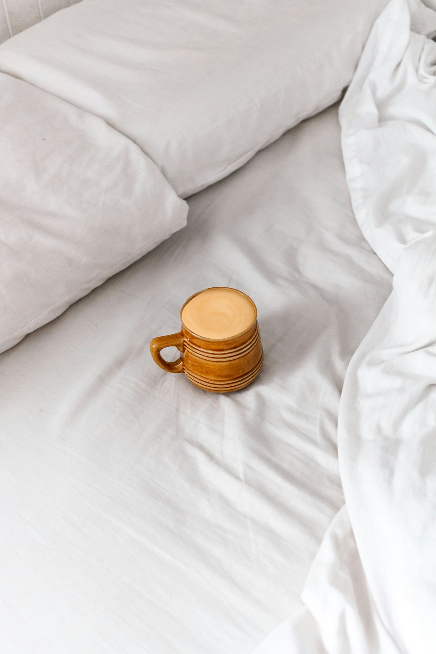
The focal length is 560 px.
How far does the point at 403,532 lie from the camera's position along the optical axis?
1.32ft

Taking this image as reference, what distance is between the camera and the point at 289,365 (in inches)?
22.3

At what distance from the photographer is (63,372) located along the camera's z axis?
574 mm

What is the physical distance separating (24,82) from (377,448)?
1.91ft

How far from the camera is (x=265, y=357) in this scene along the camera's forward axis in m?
0.58

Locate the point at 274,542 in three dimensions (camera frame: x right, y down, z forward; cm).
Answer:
(4, 17, 44)

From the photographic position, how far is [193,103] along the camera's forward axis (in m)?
0.70

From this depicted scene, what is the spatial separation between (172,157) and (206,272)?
0.48 feet

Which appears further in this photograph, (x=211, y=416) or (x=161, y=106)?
(x=161, y=106)

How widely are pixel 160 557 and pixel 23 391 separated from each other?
22 centimetres

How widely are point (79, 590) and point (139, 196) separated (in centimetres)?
40

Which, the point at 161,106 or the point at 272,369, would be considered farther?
the point at 161,106

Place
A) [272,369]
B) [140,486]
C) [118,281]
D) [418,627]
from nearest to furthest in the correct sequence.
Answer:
[418,627], [140,486], [272,369], [118,281]

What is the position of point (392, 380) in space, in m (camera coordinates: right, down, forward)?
(0.16, 0.05, 0.50)

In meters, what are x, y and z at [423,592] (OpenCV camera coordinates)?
(0.14, 0.18, 0.37)

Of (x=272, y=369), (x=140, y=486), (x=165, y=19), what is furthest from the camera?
(x=165, y=19)

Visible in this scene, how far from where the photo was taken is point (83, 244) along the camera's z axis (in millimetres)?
590

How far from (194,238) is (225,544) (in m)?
0.39

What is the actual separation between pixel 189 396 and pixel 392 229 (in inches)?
12.6

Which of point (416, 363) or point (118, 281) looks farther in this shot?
point (118, 281)

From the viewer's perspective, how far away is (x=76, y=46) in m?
0.73

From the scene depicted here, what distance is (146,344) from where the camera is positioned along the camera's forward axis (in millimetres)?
594

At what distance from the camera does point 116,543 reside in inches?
17.6
